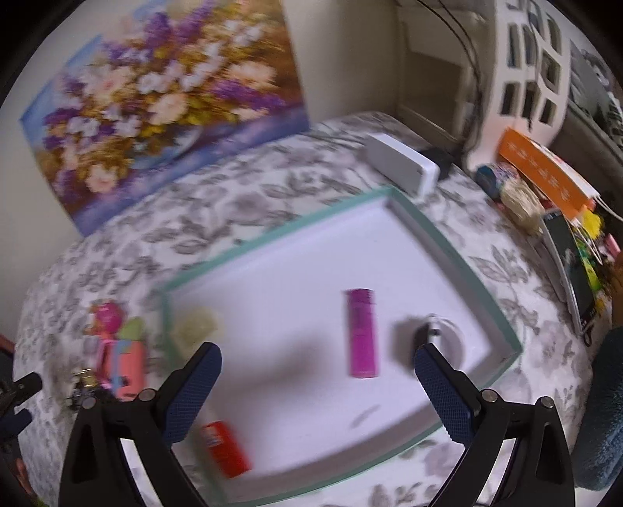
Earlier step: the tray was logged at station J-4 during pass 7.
### Give me the depth of the white box at x=403, y=166. (Unit: inches) Number only.
10.8

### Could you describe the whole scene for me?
A white tray with a teal rim sits on a table covered in a grey and white floral cloth, holding a few small items including a magenta cylindrical object and a small red one. Behind it is a colourful picture of flowers, with assorted clutter and a phone-like device off to the right. Two dark gripper fingers reach in from the bottom of the view.

### From this vantage point, how far off is the point at x=226, y=449? (Unit: inches) Number only.
5.8

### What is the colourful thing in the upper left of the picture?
A picture of flowers

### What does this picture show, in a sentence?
It shows a robot gripper over a teal-rimmed tray of small objects on a table with a floral cloth.

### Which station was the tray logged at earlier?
J-4

